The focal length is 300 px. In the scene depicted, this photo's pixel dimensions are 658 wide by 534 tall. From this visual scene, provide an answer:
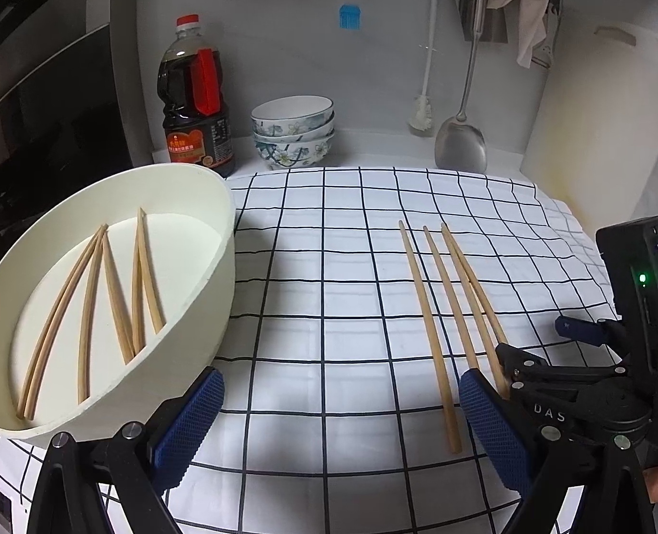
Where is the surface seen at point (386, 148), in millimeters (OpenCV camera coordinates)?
(99, -210, 478)

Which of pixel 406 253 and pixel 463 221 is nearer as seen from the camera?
pixel 406 253

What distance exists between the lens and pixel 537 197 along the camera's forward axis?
1.226 ft

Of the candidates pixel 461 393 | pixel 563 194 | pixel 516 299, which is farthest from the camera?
pixel 563 194

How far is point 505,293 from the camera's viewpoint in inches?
9.62

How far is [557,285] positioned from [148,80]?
66.3 cm

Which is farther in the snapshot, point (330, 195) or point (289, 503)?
point (330, 195)

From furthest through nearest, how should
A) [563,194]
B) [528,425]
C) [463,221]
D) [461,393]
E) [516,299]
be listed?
[563,194] > [463,221] > [516,299] > [461,393] > [528,425]

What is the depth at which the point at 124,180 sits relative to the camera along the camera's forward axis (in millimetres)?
262

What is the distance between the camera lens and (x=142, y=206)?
0.283 metres

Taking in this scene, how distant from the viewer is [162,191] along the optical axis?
0.273m

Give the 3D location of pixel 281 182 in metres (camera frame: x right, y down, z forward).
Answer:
(-0.061, -0.109, 0.363)

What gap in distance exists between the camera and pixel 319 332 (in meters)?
0.211

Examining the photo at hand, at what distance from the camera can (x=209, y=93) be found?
315mm

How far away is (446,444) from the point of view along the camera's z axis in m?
0.146

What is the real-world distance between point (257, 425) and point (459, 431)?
0.417ft

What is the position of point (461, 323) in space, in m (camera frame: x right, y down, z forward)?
(0.105, 0.044, 0.213)

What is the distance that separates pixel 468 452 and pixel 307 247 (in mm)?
222

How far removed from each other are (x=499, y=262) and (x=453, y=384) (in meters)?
0.161

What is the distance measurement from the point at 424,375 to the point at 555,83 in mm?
577

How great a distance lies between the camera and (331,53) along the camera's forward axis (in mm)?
372

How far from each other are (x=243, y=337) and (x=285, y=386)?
0.051m

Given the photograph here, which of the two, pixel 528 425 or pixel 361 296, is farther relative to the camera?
pixel 361 296
